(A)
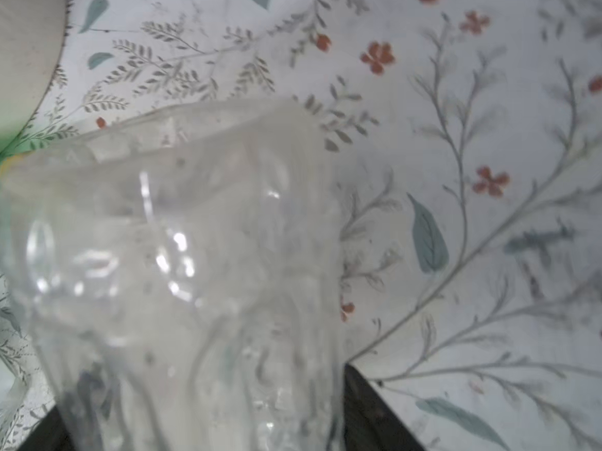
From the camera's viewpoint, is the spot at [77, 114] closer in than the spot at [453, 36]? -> Nope.
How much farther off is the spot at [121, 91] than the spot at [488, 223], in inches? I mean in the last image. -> 1.4 inches.
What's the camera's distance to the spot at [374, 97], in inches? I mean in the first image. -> 7.5 inches.
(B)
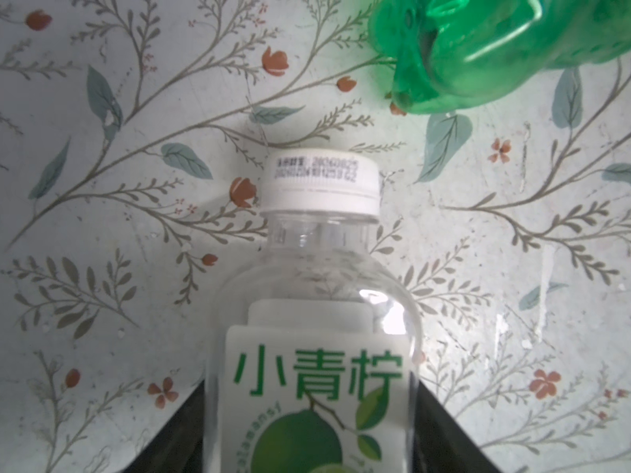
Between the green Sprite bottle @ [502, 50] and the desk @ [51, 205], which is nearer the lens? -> The green Sprite bottle.
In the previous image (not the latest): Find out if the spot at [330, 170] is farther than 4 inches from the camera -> Yep.
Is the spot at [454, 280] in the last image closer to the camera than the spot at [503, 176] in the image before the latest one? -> Yep.
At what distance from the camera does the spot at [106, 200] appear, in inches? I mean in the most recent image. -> 4.3 inches.
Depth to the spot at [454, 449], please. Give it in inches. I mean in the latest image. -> 2.5 inches.
